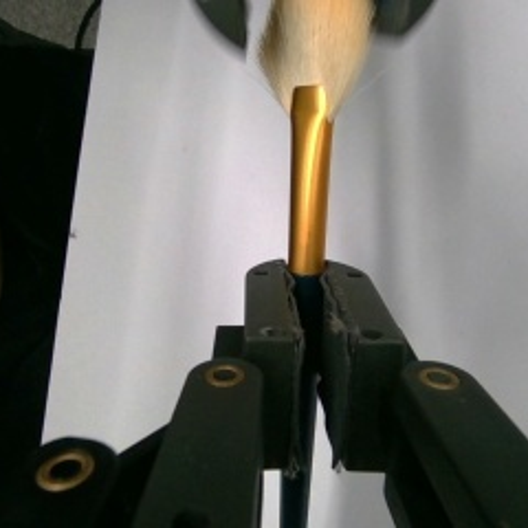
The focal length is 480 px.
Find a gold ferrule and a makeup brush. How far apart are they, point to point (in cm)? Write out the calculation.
Gold ferrule: at (311, 126), depth ≈ 8.8 cm
Makeup brush: at (317, 29), depth ≈ 8.1 cm
Offset across the image ≈ 1.5 cm
Depth offset = 8.8 - 8.1 = 0.7 cm
Distance = √(offset across the image² + depth offset²) = √(1.5² + 0.7²) = 1.7 cm
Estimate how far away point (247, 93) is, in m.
0.212
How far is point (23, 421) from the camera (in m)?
0.272
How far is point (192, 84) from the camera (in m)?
0.214
